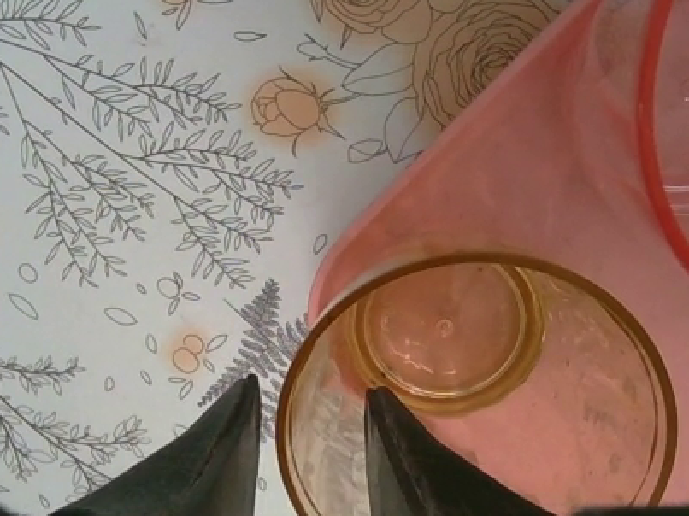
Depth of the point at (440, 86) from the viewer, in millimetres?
Approximately 188 millimetres
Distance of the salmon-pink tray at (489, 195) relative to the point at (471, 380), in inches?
Approximately 2.2 inches
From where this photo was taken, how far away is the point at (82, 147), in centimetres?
Approximately 19.8 centimetres
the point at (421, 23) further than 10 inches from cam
No
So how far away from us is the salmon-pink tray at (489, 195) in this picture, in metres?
Approximately 0.190 metres
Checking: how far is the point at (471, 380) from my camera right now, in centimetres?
Approximately 20.1 centimetres
